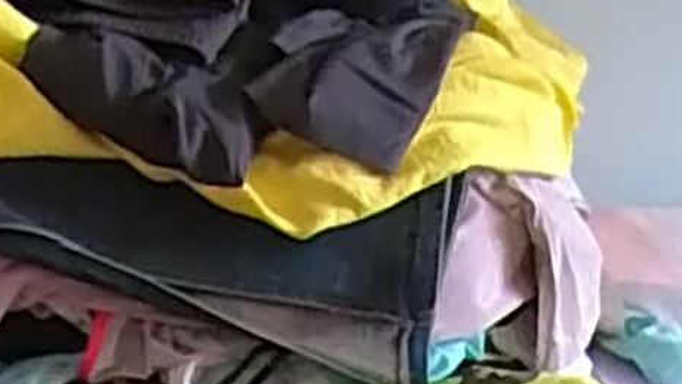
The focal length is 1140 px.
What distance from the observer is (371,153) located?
0.748 metres

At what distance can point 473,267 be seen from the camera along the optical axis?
2.560 ft

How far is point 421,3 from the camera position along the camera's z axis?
82.6cm

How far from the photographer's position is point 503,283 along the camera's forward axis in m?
0.798

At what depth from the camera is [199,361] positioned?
0.728 m

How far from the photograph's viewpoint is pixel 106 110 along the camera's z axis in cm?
72.1

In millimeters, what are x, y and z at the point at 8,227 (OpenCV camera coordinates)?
(-201, 21, 679)

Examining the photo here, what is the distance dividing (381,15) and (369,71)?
0.263ft

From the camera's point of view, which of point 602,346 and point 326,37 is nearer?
point 326,37

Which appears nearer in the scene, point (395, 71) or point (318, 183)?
point (318, 183)

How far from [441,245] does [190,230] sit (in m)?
0.164

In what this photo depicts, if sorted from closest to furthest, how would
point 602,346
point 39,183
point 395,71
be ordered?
point 39,183 → point 395,71 → point 602,346

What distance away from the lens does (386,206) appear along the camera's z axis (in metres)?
0.743

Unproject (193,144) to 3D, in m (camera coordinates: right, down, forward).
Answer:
(-0.095, -0.031, 0.734)

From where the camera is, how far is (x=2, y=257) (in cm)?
68.5

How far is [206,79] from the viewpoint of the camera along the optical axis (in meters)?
0.761

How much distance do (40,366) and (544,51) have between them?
1.586 ft

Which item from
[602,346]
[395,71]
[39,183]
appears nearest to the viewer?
[39,183]

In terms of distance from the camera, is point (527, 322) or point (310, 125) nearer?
point (310, 125)

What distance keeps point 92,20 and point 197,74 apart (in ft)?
0.254

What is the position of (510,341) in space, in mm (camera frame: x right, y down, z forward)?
(120, 107, 823)

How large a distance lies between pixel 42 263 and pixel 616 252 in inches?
23.27

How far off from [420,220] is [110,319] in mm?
210
